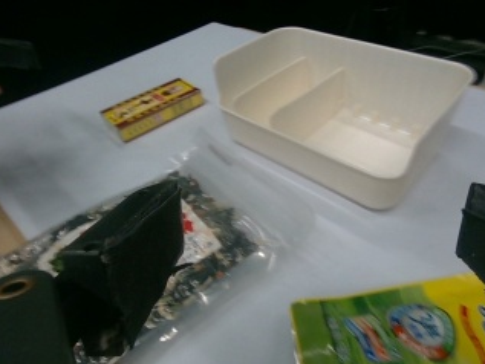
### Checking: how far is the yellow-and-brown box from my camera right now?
41.6 centimeters

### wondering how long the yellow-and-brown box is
11.7 centimeters

